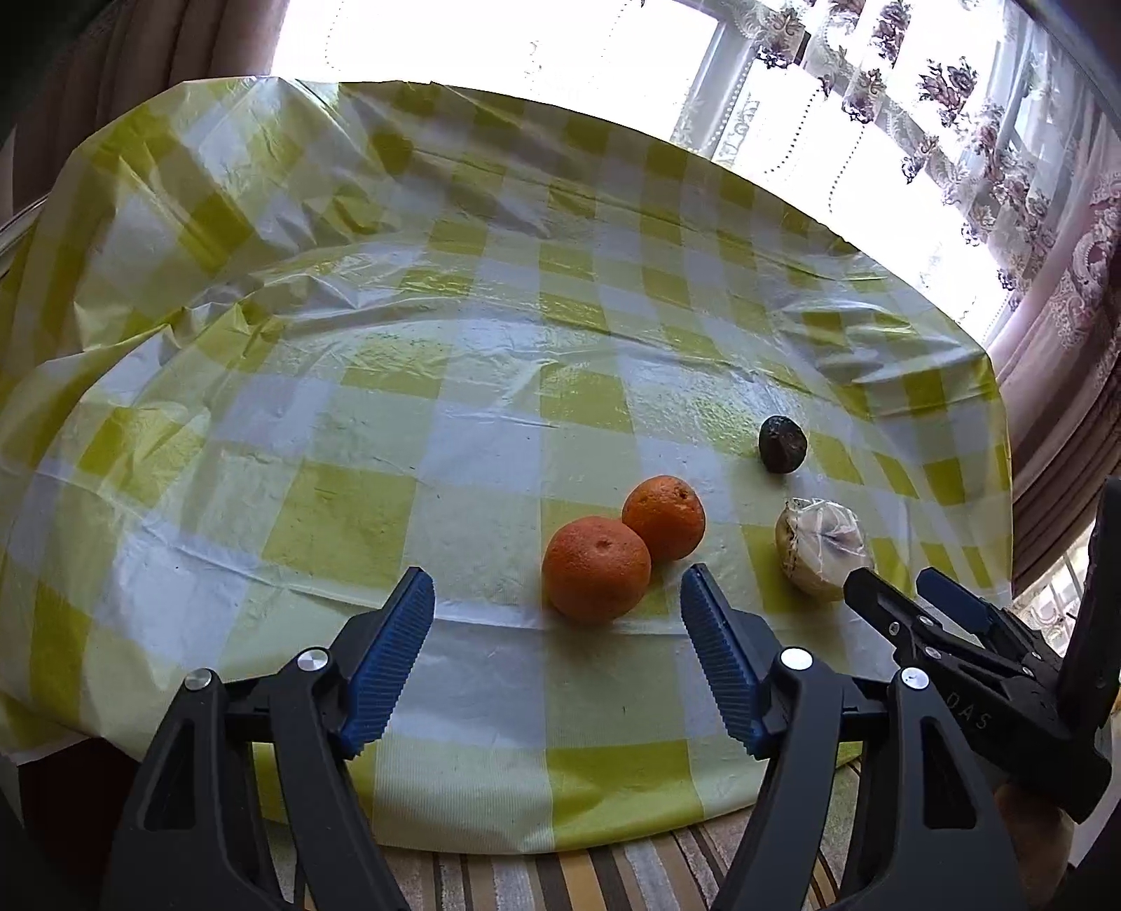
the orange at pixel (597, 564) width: 4.1 cm.
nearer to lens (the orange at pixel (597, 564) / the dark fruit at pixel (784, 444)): The orange.
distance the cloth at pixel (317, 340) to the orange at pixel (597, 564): 21.6 cm.
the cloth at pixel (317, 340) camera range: 23.0 cm.
